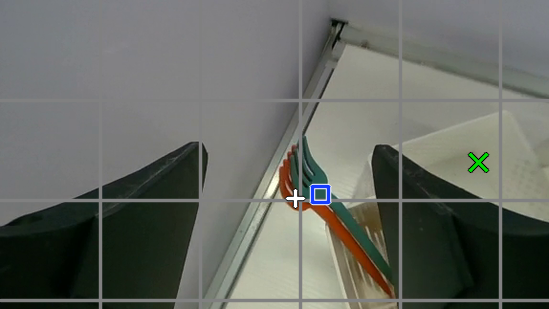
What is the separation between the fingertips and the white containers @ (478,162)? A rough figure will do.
about 29 centimeters
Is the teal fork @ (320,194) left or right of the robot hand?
right
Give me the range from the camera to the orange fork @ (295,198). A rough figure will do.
about 22 centimeters
